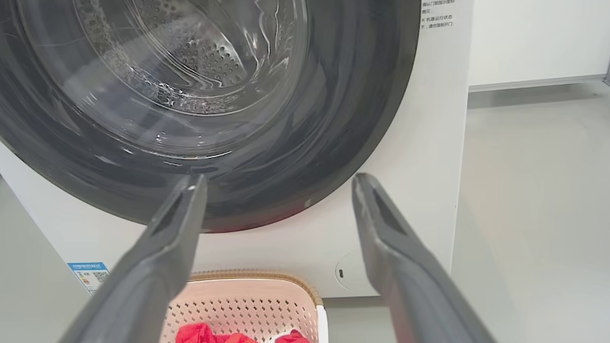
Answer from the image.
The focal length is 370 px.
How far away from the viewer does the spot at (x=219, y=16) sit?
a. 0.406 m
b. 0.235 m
a
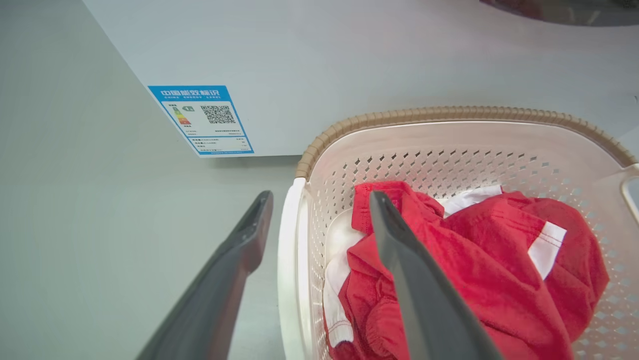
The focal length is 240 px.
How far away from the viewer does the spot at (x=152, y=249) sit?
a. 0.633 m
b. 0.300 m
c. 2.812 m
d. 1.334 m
b
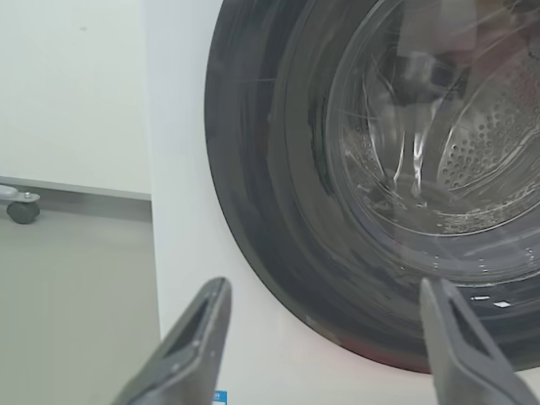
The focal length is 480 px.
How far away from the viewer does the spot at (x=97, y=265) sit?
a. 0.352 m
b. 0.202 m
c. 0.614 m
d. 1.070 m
d
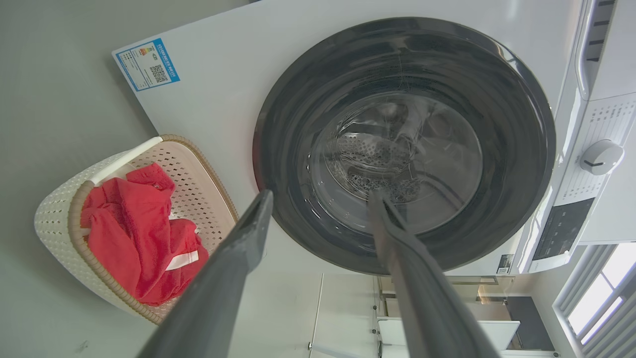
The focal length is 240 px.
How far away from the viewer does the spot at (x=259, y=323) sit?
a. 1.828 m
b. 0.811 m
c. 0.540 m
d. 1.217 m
b
